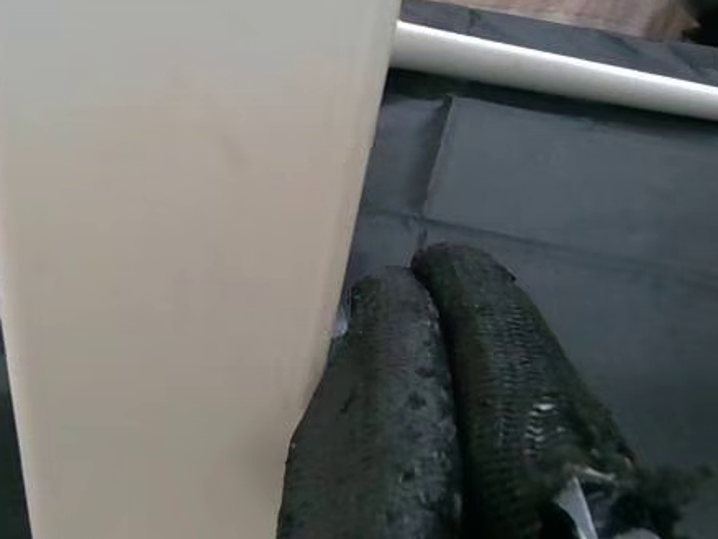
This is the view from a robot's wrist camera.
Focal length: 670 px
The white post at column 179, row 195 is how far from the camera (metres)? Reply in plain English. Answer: In this image, the depth of the white post at column 179, row 195 is roughly 0.080 m.
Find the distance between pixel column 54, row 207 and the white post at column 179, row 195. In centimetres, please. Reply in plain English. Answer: Going straight from pixel column 54, row 207 to the white post at column 179, row 195 covers 1.6 cm.
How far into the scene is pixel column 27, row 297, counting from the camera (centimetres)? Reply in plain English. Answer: The depth of pixel column 27, row 297 is 9.0 cm.
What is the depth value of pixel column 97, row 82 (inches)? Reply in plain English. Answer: Looking through the camera, pixel column 97, row 82 is about 3.0 in away.
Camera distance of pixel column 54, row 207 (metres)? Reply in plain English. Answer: The camera is separated from pixel column 54, row 207 by 0.083 m.
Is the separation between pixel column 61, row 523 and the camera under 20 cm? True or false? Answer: True.
